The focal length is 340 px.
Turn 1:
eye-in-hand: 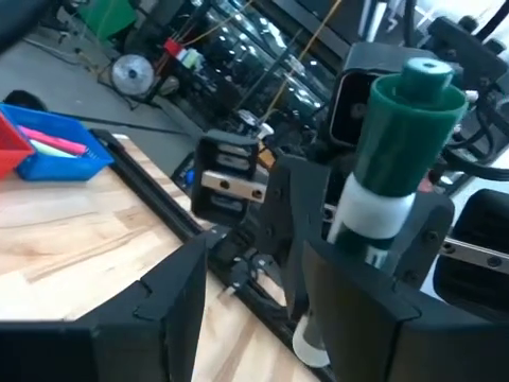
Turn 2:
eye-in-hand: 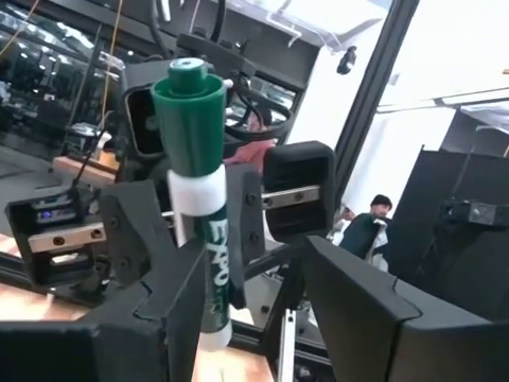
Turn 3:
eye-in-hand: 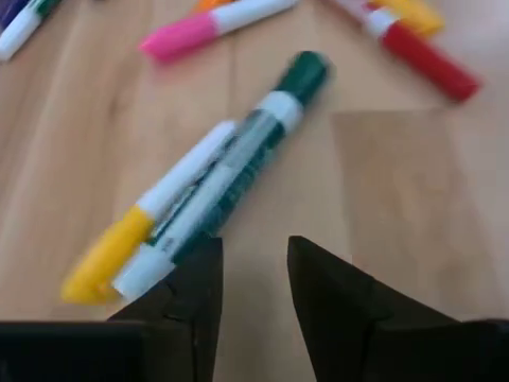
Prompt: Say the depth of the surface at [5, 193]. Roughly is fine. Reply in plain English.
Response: 13cm.

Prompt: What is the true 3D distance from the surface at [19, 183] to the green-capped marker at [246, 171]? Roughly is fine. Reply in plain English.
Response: It comes to 10cm.

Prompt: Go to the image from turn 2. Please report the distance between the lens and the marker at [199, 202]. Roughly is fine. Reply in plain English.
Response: Roughly 10cm.

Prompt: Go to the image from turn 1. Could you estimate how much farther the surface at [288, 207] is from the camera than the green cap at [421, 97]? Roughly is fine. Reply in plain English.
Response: The surface at [288, 207] sits 10cm further back.

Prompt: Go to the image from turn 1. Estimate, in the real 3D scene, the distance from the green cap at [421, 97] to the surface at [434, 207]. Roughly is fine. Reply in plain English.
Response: They're about 10cm apart.

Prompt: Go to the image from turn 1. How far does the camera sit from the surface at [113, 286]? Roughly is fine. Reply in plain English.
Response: About 43cm from the camera.

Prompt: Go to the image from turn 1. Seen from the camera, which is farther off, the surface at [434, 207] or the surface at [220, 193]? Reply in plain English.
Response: The surface at [220, 193], I'd say.

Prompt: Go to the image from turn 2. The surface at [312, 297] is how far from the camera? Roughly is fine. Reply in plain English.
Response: It's about 10cm away.

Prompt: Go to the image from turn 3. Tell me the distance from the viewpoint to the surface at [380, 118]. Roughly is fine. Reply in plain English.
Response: Estimated at 15cm.

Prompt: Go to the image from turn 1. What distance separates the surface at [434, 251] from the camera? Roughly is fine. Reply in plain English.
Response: 17cm or so.

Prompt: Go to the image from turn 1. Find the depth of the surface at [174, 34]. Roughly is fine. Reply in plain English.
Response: Close to 435cm.

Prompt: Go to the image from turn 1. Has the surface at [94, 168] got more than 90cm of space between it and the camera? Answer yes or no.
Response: no

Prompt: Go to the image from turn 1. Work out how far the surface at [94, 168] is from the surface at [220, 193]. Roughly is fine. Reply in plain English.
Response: Close to 41cm.

